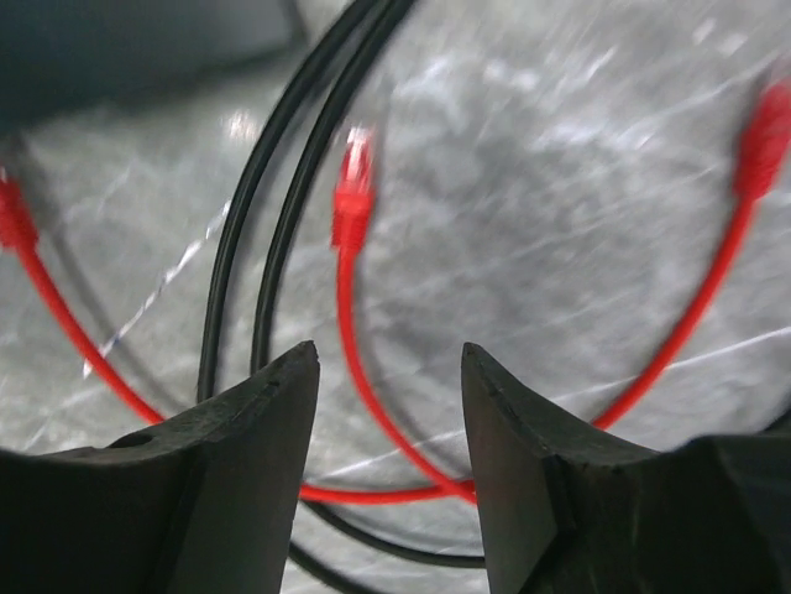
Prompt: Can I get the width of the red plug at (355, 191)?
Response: The red plug at (355, 191): about 1.3 cm.

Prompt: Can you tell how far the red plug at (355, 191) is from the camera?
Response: I'd say 16.3 cm.

